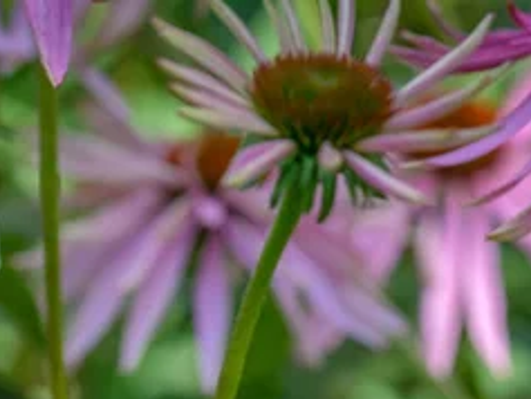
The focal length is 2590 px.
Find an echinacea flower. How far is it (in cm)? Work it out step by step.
Pixel: (196, 247)
Edges: (66, 180), (393, 337)
Apparent size = √((393 - 66)² + (337 - 180)²) = 363 px
Actual size ≈ 8.4 cm
Distance = focal length · actual size / apparent size = 2590 · 8.4 / 363 = 59.9 cm
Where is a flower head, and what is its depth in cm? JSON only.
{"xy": [480, 258], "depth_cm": 65.2}
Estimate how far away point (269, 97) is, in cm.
36.3
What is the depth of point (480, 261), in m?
0.651
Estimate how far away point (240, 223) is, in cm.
60.1
